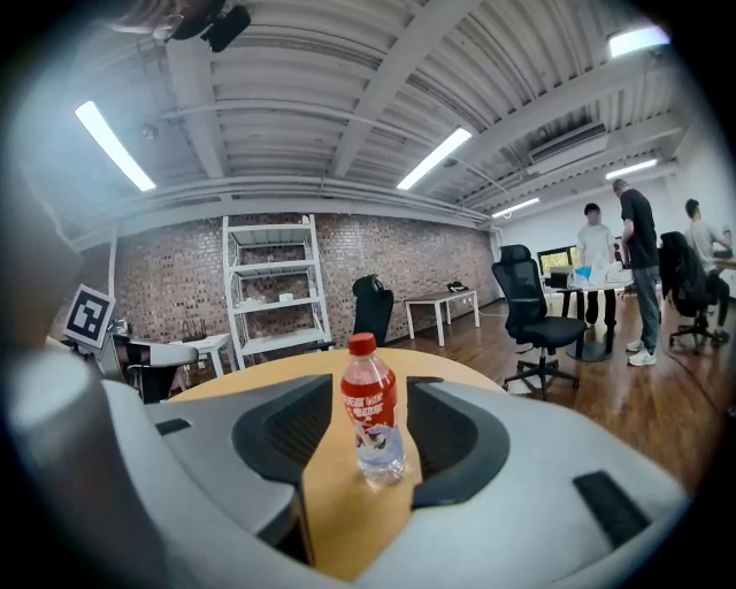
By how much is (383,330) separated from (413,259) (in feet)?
7.66

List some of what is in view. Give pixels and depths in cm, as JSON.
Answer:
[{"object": "bottle", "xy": [370, 408], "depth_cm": 14.7}]

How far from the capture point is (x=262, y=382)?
51.9 centimetres

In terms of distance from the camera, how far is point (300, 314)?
217.6 centimetres

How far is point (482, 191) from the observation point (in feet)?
9.89

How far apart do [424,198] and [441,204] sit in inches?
17.68

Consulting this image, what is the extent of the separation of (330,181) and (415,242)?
1.86 m

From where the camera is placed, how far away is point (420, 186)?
276.5 cm

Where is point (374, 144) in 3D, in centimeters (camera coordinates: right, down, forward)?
(7.9, -189.0, 183.6)

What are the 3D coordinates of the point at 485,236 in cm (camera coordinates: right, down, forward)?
(340.7, -162.9, 438.0)

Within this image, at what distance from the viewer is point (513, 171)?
2.33m

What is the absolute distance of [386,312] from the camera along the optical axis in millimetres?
1010

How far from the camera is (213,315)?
1732mm

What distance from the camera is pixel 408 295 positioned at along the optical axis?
2958 millimetres

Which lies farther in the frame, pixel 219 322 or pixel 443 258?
pixel 443 258

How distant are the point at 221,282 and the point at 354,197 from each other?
2.17m

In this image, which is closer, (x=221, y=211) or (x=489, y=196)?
(x=221, y=211)

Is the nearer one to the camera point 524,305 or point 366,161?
point 524,305
